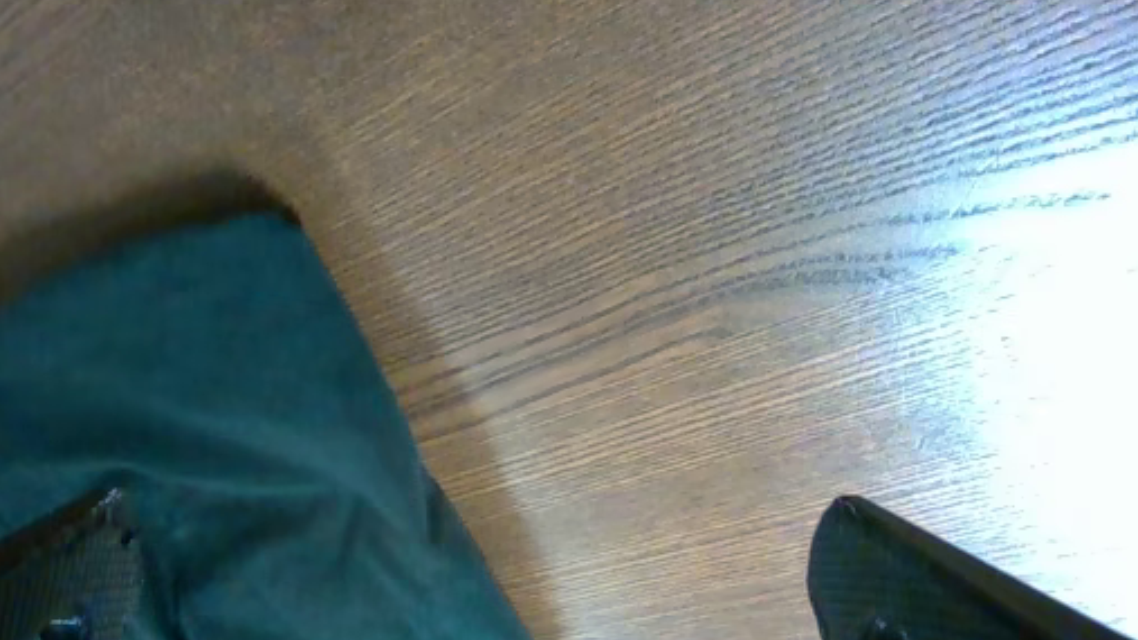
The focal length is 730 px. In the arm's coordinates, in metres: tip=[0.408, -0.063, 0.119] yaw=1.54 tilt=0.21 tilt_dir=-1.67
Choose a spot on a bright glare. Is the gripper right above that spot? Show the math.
Bright glare: at (1089, 288)
Where the gripper would land: (569, 209)
Offset right in the image: about 0.136 m
Offset up in the image: about -0.011 m
Image right, in the arm's axes = (cos(yaw), sin(yaw)) = (cos(1.54), sin(1.54)) = (0.031, 1.000)
Image up, in the arm's axes = (-sin(yaw), cos(yaw)) = (-1.000, 0.031)
Move = offset right * image right + offset up * image up = 0.136 * (0.031, 1.000) + (-0.011) * (-1.000, 0.031) = (0.015, 0.136) m
Goal = tip + move = (0.408, -0.063) + (0.015, 0.136) = (0.423, 0.073) m
Distance to move = sqrt(0.015^2 + 0.136^2) = 0.137 m
Lined up (within 0.02 m)? 0.137 >= 0.02, so no
